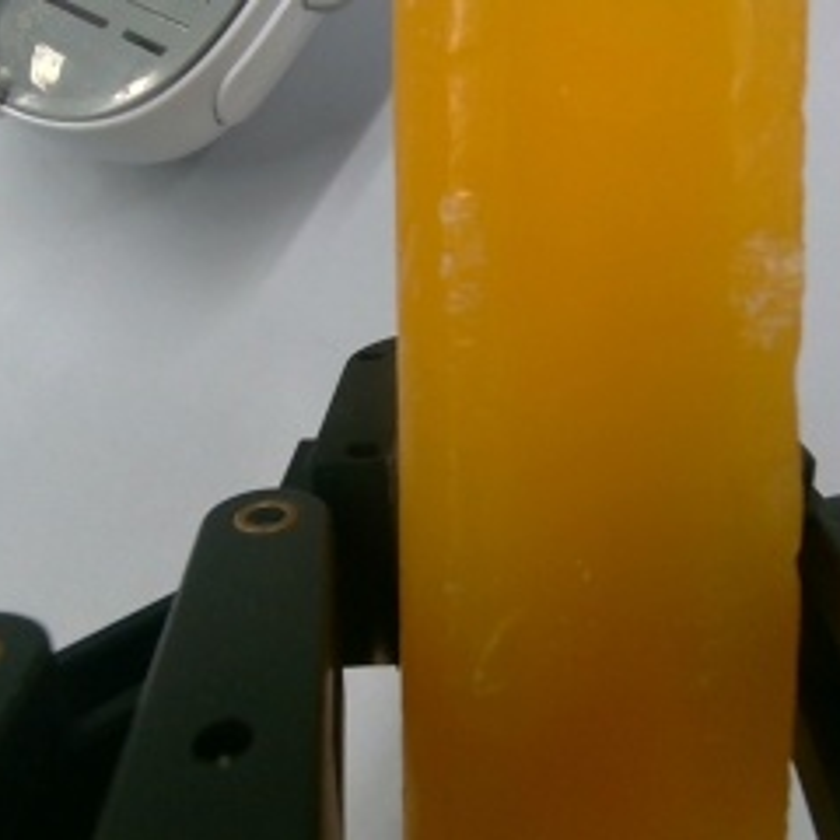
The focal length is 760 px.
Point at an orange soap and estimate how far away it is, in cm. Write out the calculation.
Location: (600, 117)
Opposite edges: (400, 420), (796, 420)
Apparent span = 796 - 400 = 396 px
True span ≈ 3.7 cm
Depth = focal length × true span / apparent span = 760 × 3.7 / 396 = 7.1 cm
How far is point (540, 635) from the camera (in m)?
0.070
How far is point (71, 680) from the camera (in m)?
0.067
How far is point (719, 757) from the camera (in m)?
0.071
